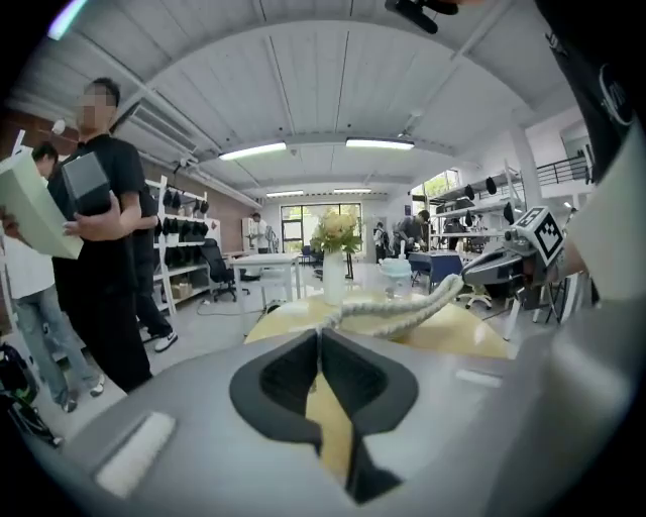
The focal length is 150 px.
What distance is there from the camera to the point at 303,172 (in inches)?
154.47

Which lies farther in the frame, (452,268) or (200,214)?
(200,214)

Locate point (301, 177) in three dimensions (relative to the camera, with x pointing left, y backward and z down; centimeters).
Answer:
(49.4, -421.8, -233.5)

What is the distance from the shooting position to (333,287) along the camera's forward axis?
48.0cm

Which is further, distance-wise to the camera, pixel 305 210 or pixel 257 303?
pixel 305 210

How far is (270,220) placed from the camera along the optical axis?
5035 millimetres

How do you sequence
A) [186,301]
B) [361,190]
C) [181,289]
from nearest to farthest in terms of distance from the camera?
1. [181,289]
2. [186,301]
3. [361,190]

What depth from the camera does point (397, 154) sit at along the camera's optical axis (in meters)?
2.89

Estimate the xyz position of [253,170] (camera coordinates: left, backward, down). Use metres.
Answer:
(1.685, -3.531, -2.254)

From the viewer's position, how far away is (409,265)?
1.351 ft

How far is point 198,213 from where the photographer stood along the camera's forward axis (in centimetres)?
240.1

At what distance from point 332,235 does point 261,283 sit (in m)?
1.25

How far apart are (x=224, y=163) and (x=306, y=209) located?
109.45 inches

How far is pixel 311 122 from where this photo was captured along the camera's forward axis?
202.9 centimetres

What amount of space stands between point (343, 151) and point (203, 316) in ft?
13.12

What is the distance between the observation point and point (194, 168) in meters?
2.35

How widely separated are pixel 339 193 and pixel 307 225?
1.55 meters

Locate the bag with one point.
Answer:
(404, 306)
